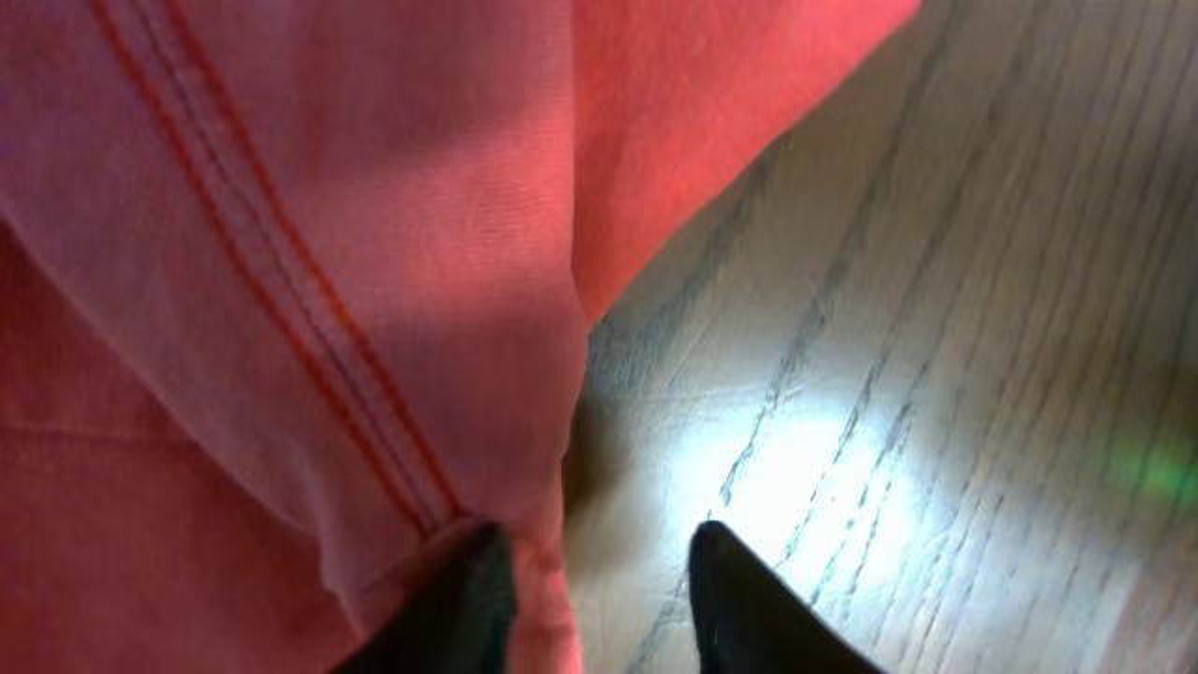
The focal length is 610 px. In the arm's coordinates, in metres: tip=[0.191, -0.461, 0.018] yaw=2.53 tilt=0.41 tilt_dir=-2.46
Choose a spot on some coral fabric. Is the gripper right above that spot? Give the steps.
Coral fabric: pixel (343, 195)
Spot straight below the gripper: (584, 503)
Offset right in the picture ≈ -0.035 m
Offset up in the picture ≈ 0.053 m
Picture right, in the arm's axes = (cos(yaw), sin(yaw)) = (cos(2.53), sin(2.53)) = (-0.819, 0.574)
Picture up, in the arm's axes = (-sin(yaw), cos(yaw)) = (-0.574, -0.819)
Move = offset right · picture right + offset up · picture up = -0.035 · (-0.819, 0.574) + 0.053 · (-0.574, -0.819) = (-0.002, -0.063) m
Target = tip + move = (0.191, -0.461) + (-0.002, -0.063) = (0.189, -0.524) m
Distance to move = √((-0.002)² + (-0.063)²) = 0.063 m
Lined up (within 0.02 m)? 0.063 ≥ 0.02, so no
